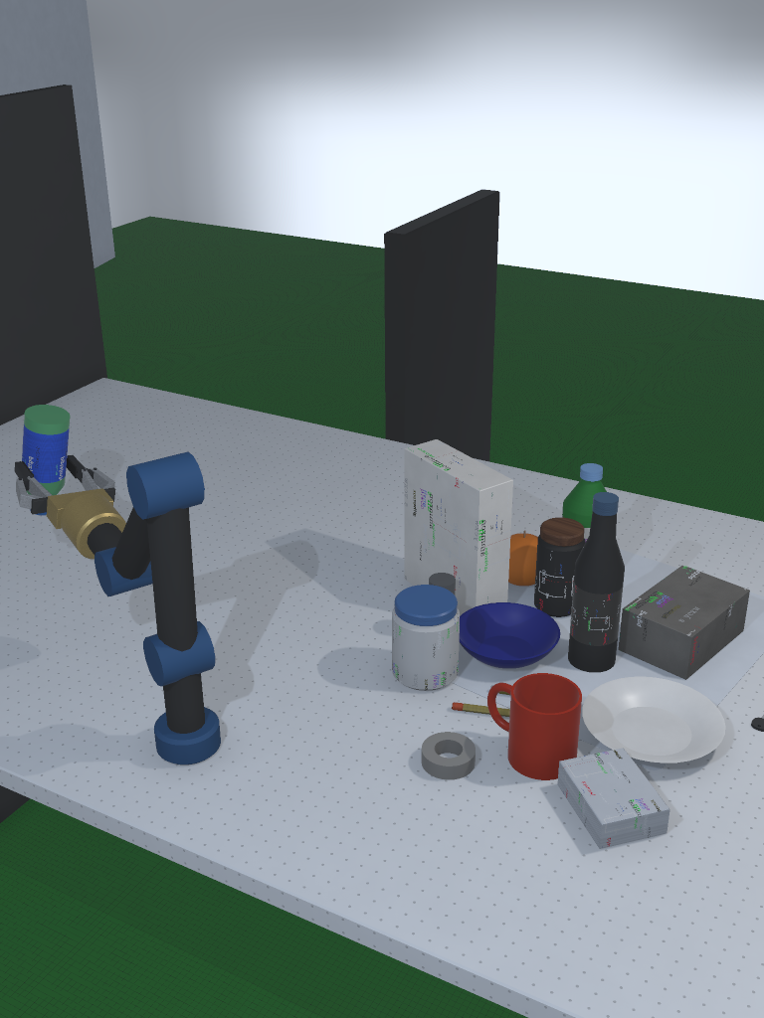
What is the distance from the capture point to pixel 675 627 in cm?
143.8

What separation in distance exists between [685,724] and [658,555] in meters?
0.41

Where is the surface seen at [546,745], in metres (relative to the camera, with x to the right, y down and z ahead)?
(0.178, 0.256, 1.264)

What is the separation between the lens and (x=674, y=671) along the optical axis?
1.46 meters

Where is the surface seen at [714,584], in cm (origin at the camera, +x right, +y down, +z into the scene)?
(43.6, 9.8, 153.0)

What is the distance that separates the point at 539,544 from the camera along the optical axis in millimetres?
1548

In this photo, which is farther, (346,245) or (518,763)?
(346,245)

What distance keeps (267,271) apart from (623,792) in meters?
5.24

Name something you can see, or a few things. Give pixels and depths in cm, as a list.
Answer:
- box (683, 620): 145.2 cm

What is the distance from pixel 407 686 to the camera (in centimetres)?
143.4

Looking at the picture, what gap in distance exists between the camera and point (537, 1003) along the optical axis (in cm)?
102.9

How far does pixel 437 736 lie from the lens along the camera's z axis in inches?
52.19

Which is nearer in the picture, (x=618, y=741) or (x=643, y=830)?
(x=643, y=830)

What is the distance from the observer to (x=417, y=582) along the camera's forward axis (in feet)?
5.40

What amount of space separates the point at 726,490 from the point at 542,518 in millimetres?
2144

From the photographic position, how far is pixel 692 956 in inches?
42.04

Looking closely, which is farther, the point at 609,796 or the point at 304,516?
the point at 304,516

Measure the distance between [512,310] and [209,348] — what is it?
1460 millimetres
